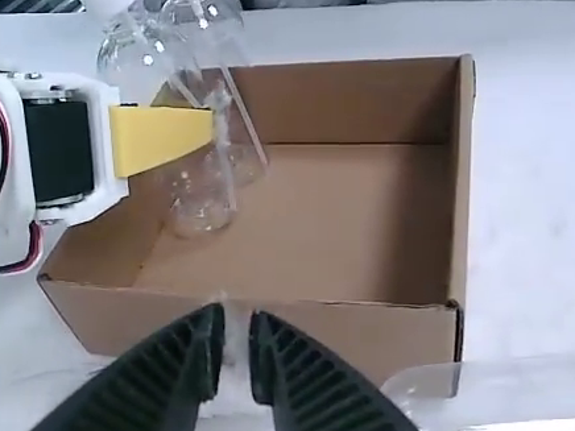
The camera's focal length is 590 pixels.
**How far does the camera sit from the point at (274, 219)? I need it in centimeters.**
32.1 cm

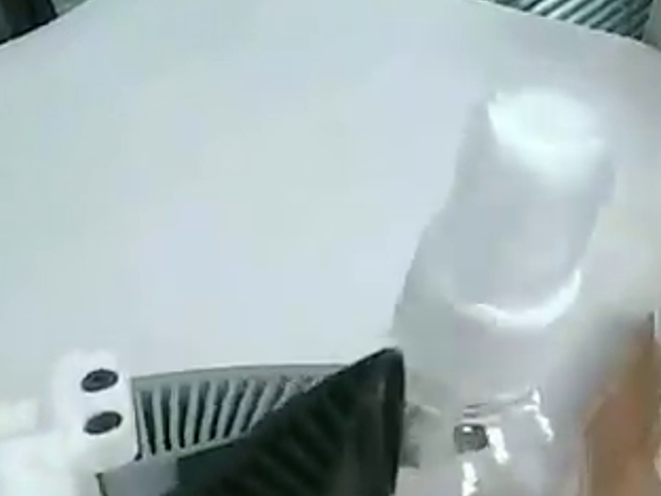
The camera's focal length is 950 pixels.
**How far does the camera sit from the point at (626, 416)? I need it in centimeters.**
32.9 cm

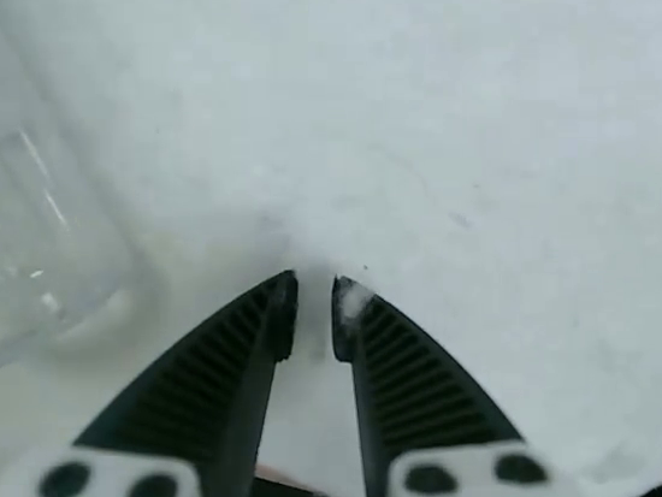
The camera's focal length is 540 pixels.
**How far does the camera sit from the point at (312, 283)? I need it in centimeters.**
13.8 cm

